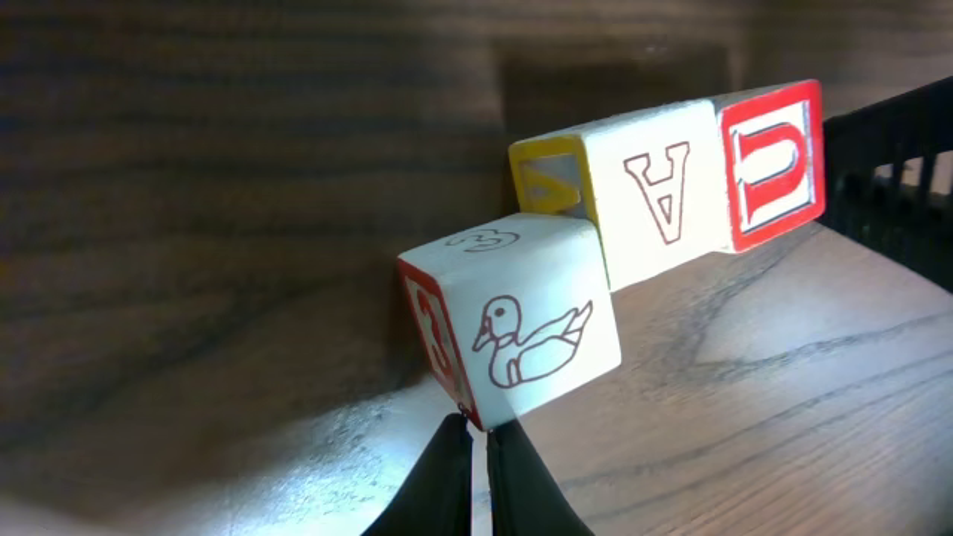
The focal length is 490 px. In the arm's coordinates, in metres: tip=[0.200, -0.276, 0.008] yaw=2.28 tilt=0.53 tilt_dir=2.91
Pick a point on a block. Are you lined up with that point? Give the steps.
Block: at (655, 195)
Where the gripper would land: (442, 403)
Offset right in the picture ≈ 0.028 m
Offset up in the picture ≈ 0.048 m
Picture right, in the arm's axes = (cos(yaw), sin(yaw)) = (cos(2.28), sin(2.28)) = (-0.651, 0.759)
Picture up, in the arm's axes = (-sin(yaw), cos(yaw)) = (-0.759, -0.651)
Move = offset right × picture right + offset up × picture up = 0.028 × (-0.651, 0.759) + 0.048 × (-0.759, -0.651) = (-0.055, -0.010) m
New position = tip + move = (0.200, -0.276) + (-0.055, -0.010) = (0.145, -0.286) m
Length of the move = √((-0.055)² + (-0.010)²) = 0.056 m
Lined up (within 0.02 m)? 0.056 ≥ 0.02, so no
